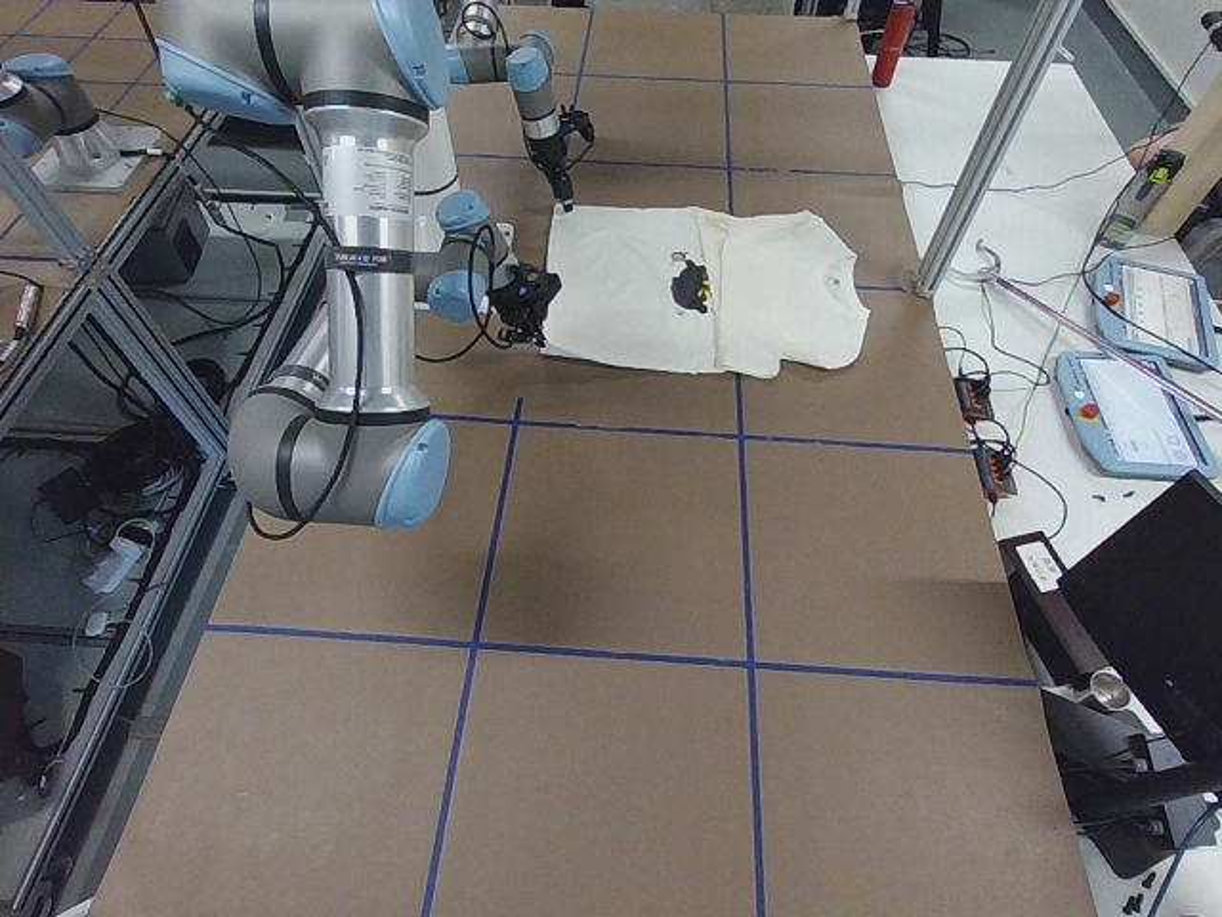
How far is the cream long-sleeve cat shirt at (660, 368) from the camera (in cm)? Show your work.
Real size ≈ 43.5 cm
Edges: (545, 356), (776, 379)
Size in the image = √((776 − 545)² + (379 − 356)²) = 232 px
Focal length ≈ 710 px
Depth = focal length × real size / size in the image = 710 × 43.5 / 232 = 133.1 cm
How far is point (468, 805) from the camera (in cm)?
90.8
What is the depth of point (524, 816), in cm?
89.6
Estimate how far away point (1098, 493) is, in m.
1.297
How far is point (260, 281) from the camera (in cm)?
247.0
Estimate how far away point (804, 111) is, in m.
1.857
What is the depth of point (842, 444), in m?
1.234
